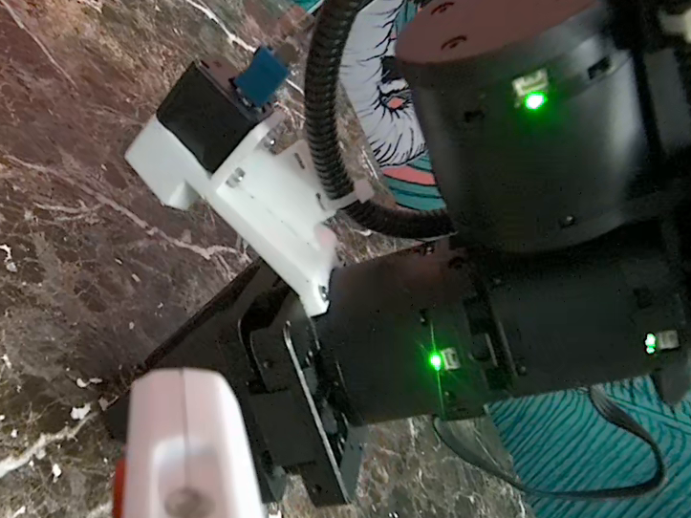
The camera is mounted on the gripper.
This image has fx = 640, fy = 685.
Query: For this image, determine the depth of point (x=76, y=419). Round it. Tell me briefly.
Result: Around 0.25 meters.
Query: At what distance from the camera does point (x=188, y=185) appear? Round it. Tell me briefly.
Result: About 0.22 meters.
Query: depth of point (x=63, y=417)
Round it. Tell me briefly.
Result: Somewhere near 0.25 meters.
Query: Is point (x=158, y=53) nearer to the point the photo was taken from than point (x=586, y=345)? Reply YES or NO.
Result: NO
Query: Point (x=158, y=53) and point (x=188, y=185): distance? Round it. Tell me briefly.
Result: About 0.28 meters, straight-line.
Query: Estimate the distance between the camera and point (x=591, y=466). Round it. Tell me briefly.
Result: I'd estimate 0.79 meters.
